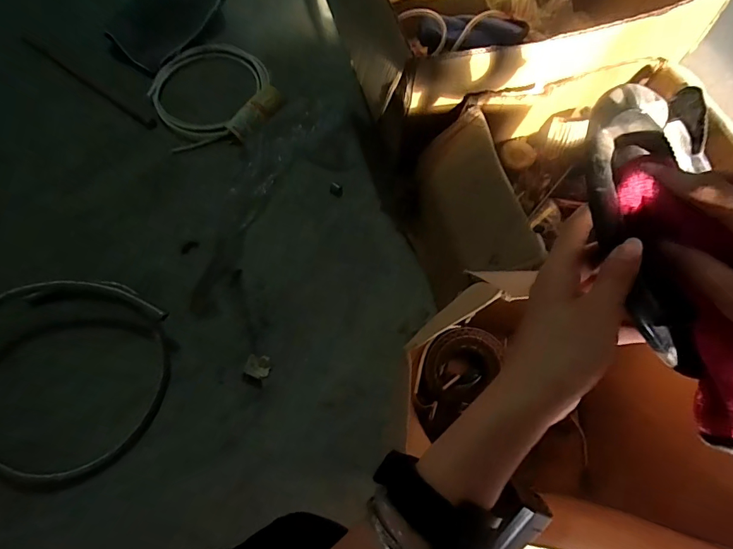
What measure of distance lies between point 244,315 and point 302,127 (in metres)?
0.416

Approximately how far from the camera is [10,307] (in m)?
0.635

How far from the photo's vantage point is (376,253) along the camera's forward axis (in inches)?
29.02

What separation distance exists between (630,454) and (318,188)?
0.632 meters

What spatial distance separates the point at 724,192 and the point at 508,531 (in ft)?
0.732

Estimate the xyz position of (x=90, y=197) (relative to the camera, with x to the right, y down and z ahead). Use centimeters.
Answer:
(-60.1, -16.7, 88.9)

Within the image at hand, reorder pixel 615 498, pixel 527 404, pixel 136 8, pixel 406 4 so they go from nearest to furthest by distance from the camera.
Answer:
1. pixel 527 404
2. pixel 615 498
3. pixel 406 4
4. pixel 136 8

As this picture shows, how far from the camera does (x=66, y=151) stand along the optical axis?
0.798 m

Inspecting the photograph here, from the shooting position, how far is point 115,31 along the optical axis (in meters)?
0.934

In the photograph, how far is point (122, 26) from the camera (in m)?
0.946

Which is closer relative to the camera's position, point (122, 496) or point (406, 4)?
point (122, 496)

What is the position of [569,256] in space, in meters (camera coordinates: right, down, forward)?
(0.118, -0.011, 0.239)

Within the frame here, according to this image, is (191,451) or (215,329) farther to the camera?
(215,329)

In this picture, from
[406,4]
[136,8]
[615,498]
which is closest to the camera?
[615,498]

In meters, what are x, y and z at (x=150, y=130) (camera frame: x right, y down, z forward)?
(-0.458, -0.304, 0.866)

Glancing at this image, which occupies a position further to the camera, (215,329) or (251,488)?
(215,329)

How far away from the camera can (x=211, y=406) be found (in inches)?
25.31

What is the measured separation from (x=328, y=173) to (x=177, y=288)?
0.351 metres

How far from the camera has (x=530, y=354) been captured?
0.228 metres

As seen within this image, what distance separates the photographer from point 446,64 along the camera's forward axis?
586mm

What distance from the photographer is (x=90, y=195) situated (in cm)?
88.4

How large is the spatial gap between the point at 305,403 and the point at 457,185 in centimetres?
41.8

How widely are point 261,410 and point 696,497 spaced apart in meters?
0.547
